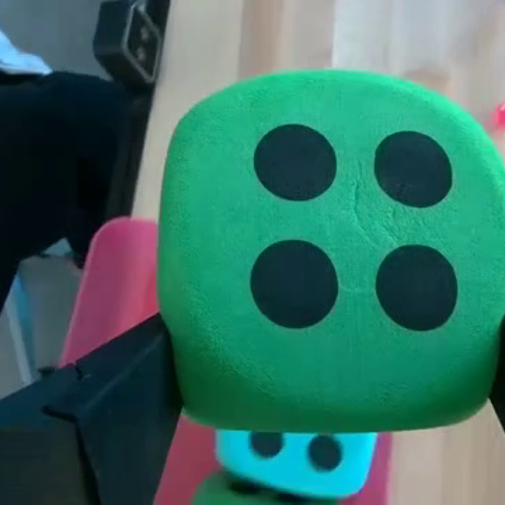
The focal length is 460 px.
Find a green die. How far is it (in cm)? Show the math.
Location: (340, 229)
Edges: (339, 70), (339, 431)
Apparent size = 431 - 70 = 361 px
Actual size ≈ 7.4 cm
Distance = focal length · actual size / apparent size = 460 · 7.4 / 361 = 9.4 cm
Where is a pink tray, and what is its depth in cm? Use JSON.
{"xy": [115, 302], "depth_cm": 29.1}
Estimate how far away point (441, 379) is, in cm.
8.8
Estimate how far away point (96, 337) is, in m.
0.27
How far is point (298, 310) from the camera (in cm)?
8.8
